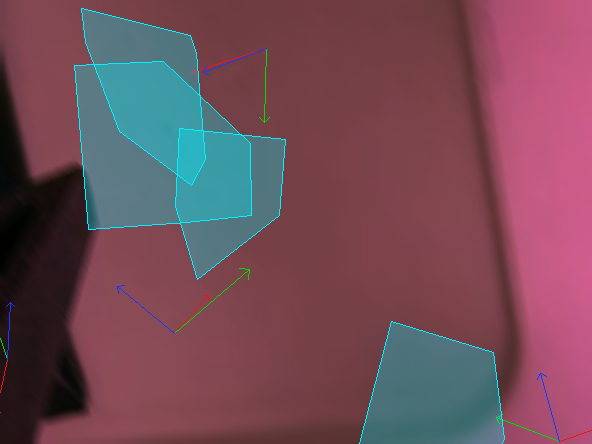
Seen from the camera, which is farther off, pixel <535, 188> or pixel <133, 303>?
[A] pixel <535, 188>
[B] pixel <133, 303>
B

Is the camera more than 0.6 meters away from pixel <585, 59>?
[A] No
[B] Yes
A

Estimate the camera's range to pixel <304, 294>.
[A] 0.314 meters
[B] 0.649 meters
A

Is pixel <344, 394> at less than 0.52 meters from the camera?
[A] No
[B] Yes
B

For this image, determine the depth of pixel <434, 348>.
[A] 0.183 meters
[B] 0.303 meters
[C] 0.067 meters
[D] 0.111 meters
B

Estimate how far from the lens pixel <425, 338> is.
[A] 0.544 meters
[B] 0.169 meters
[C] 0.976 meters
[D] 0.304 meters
D

